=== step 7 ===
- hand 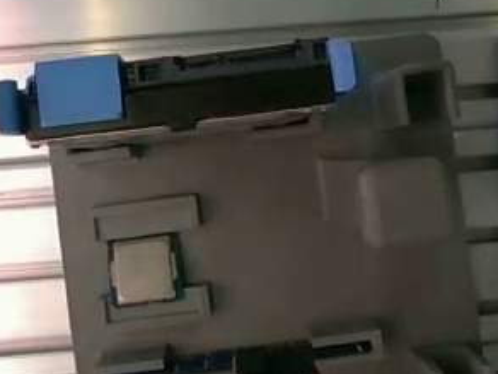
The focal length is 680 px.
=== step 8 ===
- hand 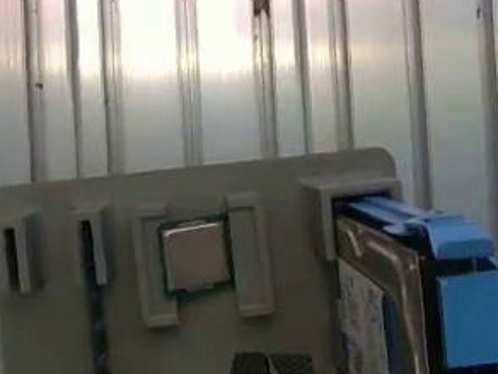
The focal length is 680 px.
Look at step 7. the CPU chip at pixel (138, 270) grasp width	3.4 centimetres.
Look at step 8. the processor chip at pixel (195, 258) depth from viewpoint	33.4 centimetres.
